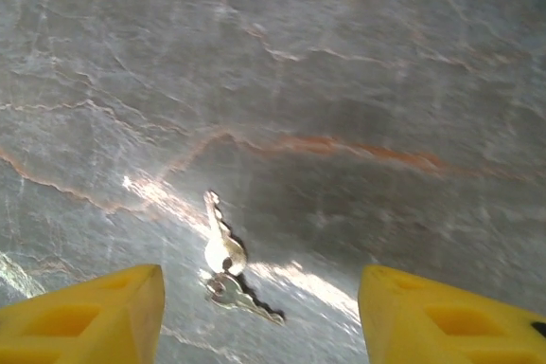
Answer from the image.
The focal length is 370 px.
The gripper must shift which way to line up with the key at (225, 250), left or right?
(1) right (2) left
-> (2) left
By how much should the gripper move forward to bring its tips level with the key at (225, 250)?
(1) 0.13 metres (2) 0.08 metres (3) 0.05 metres (4) 0.03 metres
-> (4) 0.03 metres
